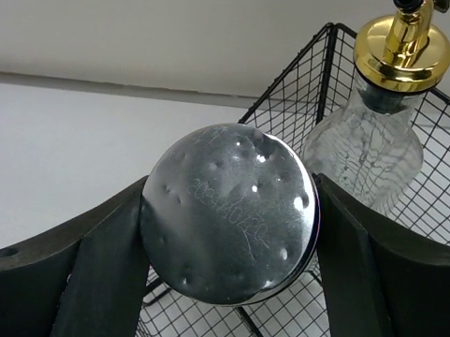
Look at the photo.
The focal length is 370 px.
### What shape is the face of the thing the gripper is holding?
Round, like a disc

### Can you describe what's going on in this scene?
Two dark gripper fingers hold a shiny, dented silver object with faint markings scratched or printed on it. Behind it is a black wire basket with a clear bottle that has a gold-coloured top. The background is a plain, pale surface.

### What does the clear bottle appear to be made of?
Clear glass or plastic

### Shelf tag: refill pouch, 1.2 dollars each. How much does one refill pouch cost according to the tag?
One refill pouch costs 1.2 dollars.

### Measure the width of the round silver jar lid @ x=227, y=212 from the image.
For the round silver jar lid @ x=227, y=212, the width is 5.6 cm.

